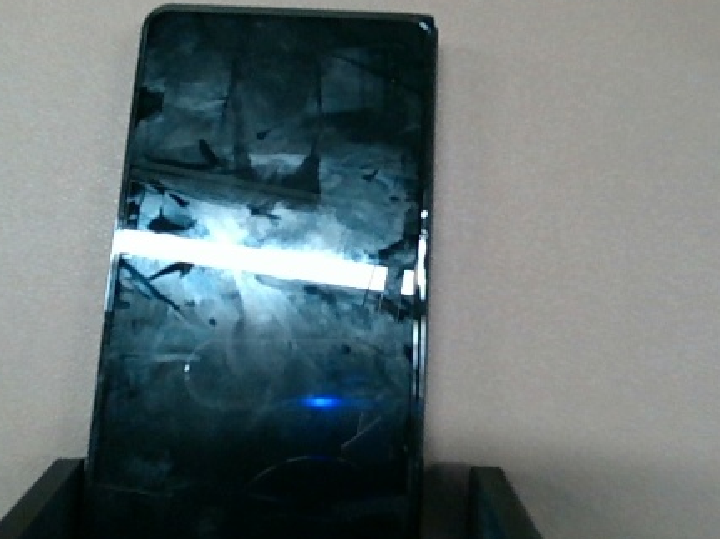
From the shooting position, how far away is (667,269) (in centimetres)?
16.4

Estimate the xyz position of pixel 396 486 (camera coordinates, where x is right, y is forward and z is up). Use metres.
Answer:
(0.008, 0.141, -0.046)

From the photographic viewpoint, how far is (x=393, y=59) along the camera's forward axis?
154mm

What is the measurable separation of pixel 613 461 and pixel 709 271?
5.3 cm

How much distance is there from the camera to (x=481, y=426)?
157mm

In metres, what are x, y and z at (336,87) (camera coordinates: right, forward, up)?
(-0.006, 0.153, 0.044)

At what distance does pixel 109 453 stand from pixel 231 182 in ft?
0.218

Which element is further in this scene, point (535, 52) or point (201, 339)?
point (535, 52)

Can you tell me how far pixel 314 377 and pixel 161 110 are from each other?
7.3cm

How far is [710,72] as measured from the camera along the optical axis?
0.171 m

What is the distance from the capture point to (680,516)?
15.6cm

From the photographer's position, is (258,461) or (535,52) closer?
(258,461)

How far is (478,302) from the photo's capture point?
0.161 m

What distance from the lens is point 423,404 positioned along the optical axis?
0.145 m

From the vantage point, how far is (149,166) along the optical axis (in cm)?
15.0

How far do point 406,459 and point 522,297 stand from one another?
4.9 centimetres

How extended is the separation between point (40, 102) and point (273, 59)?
0.064 m

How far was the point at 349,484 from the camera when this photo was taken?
141 millimetres

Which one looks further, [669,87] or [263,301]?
[669,87]

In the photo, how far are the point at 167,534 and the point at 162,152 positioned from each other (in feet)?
0.282

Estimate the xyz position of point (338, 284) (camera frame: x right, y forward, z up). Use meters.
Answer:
(-0.005, 0.147, -0.003)
